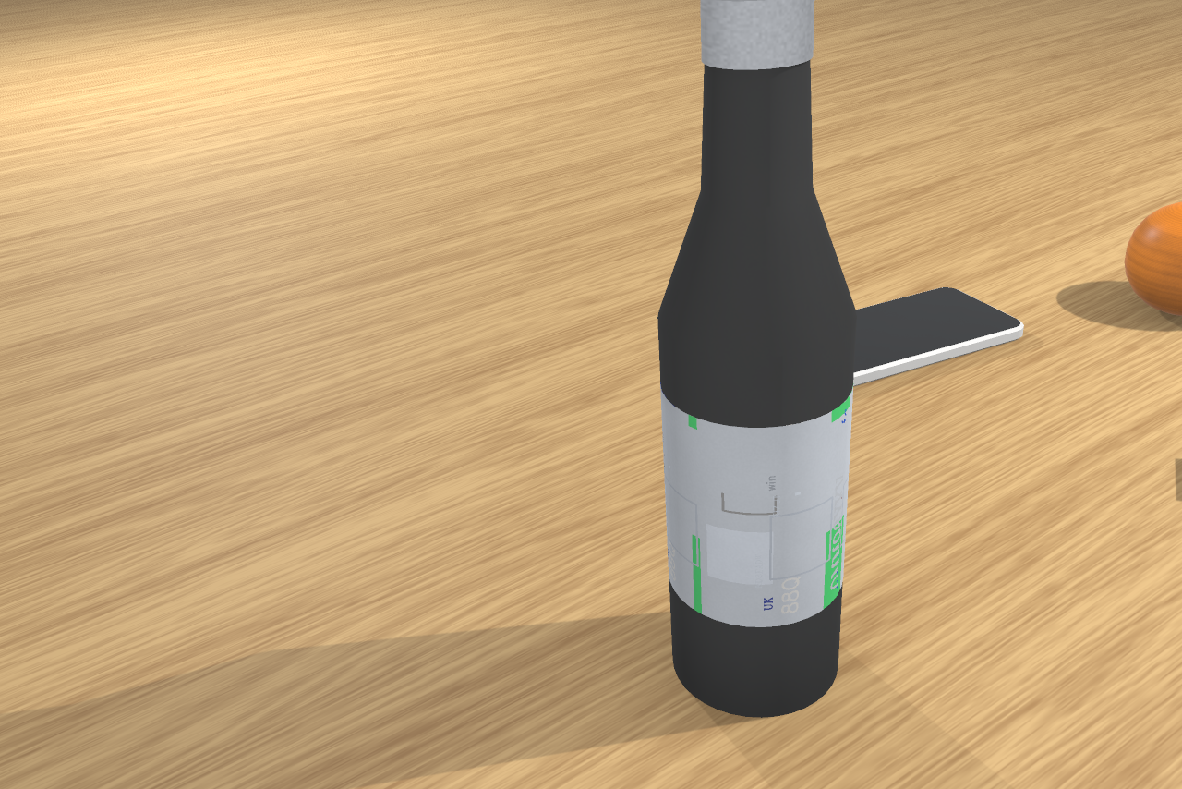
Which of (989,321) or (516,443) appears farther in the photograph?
(989,321)

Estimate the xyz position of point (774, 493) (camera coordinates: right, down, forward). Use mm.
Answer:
(55, 30, 322)

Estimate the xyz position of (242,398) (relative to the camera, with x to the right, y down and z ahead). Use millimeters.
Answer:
(-197, 2, 604)

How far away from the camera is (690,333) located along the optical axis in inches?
12.16

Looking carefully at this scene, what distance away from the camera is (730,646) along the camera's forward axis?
0.353 m

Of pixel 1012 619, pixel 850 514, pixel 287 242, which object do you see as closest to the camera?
pixel 1012 619

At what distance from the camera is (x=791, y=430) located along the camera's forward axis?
1.025 ft

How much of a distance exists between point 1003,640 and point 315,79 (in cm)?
122.7

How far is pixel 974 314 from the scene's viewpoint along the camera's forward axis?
2.015ft

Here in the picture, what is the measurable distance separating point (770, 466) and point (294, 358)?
404 millimetres

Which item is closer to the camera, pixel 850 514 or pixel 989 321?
pixel 850 514

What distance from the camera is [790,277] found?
0.297m

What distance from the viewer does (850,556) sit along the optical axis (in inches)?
17.31

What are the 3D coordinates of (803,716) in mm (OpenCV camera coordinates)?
(73, 110, 365)

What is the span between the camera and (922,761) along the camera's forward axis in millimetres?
344

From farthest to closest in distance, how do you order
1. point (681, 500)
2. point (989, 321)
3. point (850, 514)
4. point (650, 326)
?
point (650, 326), point (989, 321), point (850, 514), point (681, 500)

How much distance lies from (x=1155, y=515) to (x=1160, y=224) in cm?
21.7

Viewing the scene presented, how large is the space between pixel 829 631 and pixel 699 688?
0.050 metres

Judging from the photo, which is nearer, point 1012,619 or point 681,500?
point 681,500

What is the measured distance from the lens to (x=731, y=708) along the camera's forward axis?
14.43 inches

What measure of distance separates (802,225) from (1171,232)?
1.272 ft

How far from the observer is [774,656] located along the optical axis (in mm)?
353

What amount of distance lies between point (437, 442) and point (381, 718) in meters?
0.191
